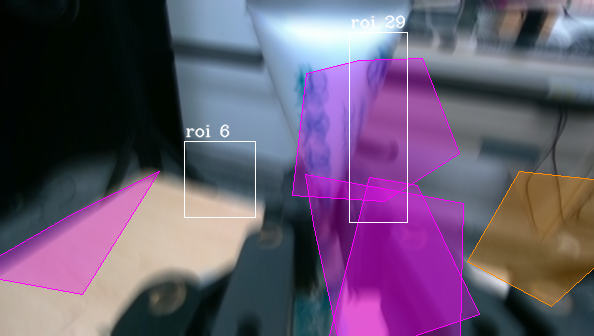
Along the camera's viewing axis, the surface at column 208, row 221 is 51.7 cm out.
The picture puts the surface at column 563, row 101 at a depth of 81.3 cm.
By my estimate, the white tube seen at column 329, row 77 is 7.3 cm from the camera.
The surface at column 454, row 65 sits 111.7 cm from the camera.
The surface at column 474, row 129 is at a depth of 124.3 cm.
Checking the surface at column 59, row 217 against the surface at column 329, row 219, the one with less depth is the surface at column 329, row 219.
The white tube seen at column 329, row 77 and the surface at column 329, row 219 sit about 4.4 cm from each other.
